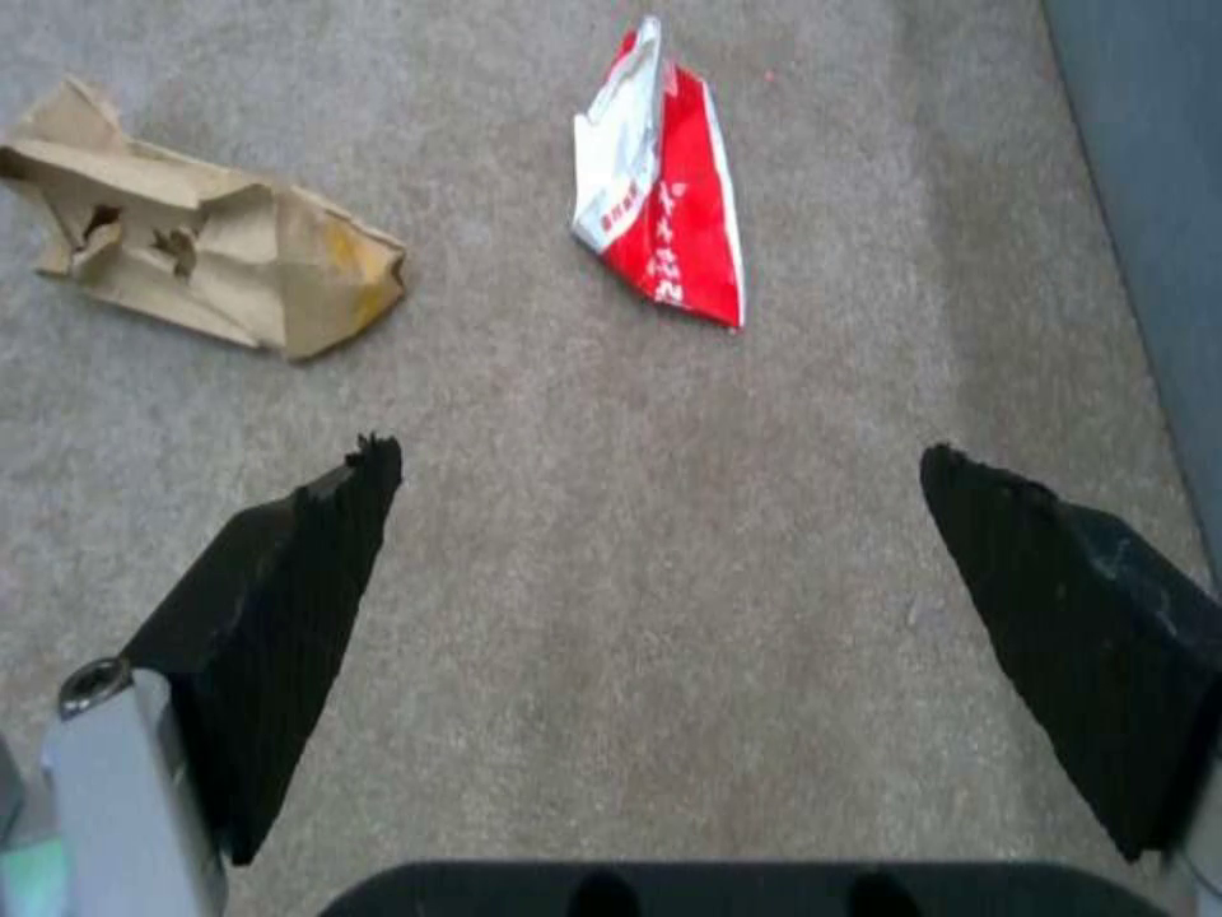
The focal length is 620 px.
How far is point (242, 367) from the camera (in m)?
0.33
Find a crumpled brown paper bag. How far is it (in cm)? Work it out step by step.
Location: (204, 250)
Opposite edges: (154, 317), (226, 167)
Apparent span = sqrt((226 - 154)**2 + (317 - 167)**2) = 166 px
True span ~ 8.3 cm
Depth = focal length * true span / apparent span = 620 * 8.3 / 166 = 31.0 cm
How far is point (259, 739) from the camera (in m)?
0.08
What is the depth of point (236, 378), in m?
0.32
